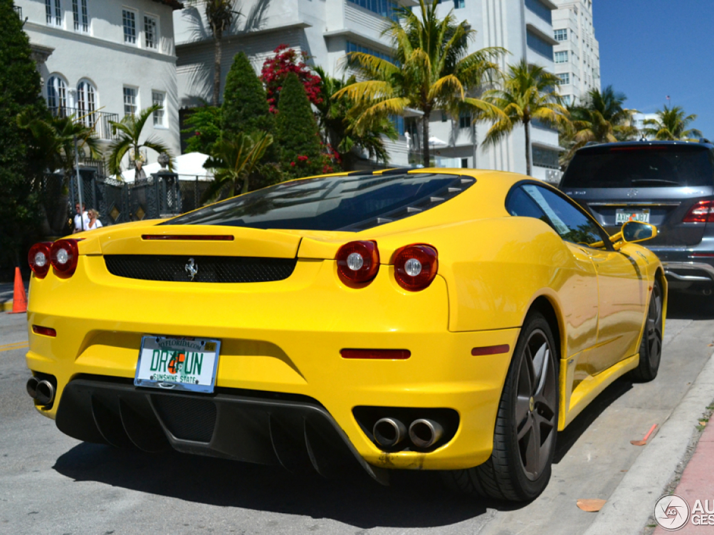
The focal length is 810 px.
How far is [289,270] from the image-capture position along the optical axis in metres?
3.11

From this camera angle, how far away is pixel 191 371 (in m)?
3.16

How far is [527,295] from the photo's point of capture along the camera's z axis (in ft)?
11.0

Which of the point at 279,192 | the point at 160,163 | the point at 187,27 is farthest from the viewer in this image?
the point at 187,27

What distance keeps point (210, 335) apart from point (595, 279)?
88.1 inches

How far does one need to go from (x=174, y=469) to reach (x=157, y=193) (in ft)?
65.3

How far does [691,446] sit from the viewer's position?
13.4ft

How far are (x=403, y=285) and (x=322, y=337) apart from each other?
0.35m

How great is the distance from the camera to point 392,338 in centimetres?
289

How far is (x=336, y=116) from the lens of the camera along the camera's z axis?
3312 centimetres

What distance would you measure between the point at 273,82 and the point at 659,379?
27.2 metres

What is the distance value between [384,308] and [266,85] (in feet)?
98.3

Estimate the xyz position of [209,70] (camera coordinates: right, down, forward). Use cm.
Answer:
(-673, -897, 3671)

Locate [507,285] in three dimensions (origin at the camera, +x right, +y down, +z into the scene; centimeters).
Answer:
(60, 7, 326)

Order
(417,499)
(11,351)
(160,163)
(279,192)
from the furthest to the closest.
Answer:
1. (160,163)
2. (11,351)
3. (279,192)
4. (417,499)

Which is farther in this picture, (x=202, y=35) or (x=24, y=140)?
(x=202, y=35)

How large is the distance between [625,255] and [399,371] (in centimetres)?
290

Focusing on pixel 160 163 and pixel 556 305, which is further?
pixel 160 163

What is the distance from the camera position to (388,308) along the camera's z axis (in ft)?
9.63

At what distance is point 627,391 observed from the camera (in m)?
5.65

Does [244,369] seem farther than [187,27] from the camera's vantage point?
No

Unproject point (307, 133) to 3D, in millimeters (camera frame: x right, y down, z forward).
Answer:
(-1843, -5002, 30069)

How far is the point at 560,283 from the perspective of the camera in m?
3.77
